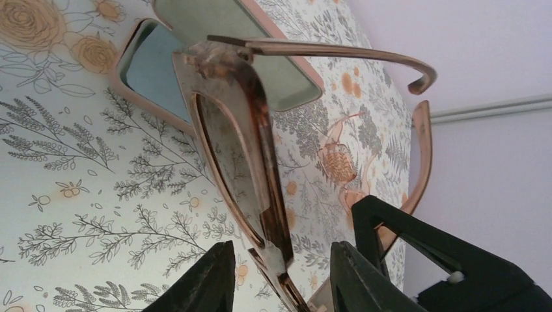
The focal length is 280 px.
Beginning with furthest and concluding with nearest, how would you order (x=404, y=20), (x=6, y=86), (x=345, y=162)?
1. (x=404, y=20)
2. (x=345, y=162)
3. (x=6, y=86)

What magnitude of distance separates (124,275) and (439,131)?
2.758 feet

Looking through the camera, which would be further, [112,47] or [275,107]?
[275,107]

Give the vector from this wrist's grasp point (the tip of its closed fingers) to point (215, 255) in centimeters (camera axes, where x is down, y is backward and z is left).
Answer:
(-0.6, 1.5, 1.9)

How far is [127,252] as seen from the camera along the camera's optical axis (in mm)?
209

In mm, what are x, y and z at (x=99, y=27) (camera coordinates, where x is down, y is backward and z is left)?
(-94, -206, 131)

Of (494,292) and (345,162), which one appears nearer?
(494,292)

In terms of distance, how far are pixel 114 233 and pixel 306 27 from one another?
0.368 m

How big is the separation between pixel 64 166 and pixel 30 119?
0.111ft

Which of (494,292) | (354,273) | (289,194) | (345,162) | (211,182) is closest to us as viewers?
(354,273)

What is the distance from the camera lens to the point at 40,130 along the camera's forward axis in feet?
0.575

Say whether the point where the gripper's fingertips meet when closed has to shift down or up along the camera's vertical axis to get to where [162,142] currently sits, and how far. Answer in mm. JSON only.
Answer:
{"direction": "up", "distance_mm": 45}

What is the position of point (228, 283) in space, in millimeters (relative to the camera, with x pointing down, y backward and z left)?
(39, -86, 15)

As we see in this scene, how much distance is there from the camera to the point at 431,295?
11.5 cm

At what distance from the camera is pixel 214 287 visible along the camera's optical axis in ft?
0.230

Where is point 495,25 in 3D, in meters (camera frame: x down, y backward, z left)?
(-0.242, -0.519, -0.406)

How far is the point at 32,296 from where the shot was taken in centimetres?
16.7

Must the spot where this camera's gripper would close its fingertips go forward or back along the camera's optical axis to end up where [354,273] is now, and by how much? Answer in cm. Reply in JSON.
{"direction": "back", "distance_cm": 2.7}

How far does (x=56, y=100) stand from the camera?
183 millimetres

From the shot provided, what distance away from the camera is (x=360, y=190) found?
0.516 m

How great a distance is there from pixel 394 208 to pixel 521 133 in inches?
29.25

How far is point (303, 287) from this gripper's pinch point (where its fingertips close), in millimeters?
305

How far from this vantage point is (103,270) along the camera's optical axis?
0.195 metres

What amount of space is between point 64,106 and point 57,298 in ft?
0.402

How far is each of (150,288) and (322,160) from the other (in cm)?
28.3

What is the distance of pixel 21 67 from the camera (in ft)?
0.562

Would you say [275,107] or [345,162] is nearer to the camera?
[275,107]
